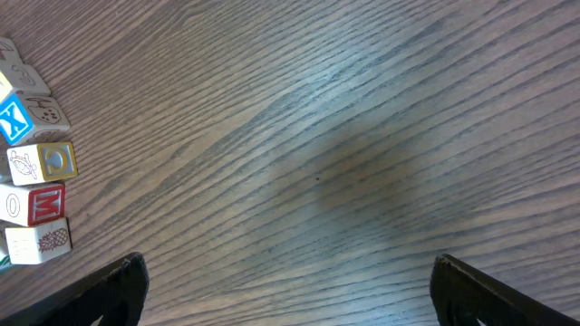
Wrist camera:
Find the displacement vector from the gripper fingertips to the red-line drawing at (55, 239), in cm, with components along the camera axes, x right, y down, z forward. Answer: -19.6, 3.1, 15.2
